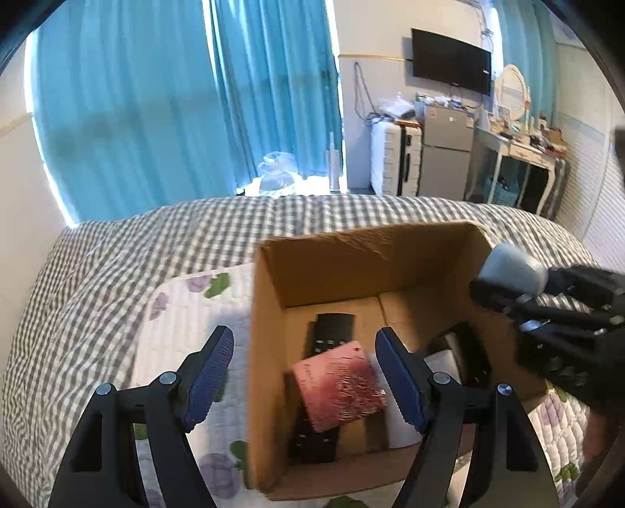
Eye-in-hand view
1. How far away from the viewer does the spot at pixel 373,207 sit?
370 mm
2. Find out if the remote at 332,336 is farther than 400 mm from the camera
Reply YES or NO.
NO
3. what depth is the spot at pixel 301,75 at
1373 mm
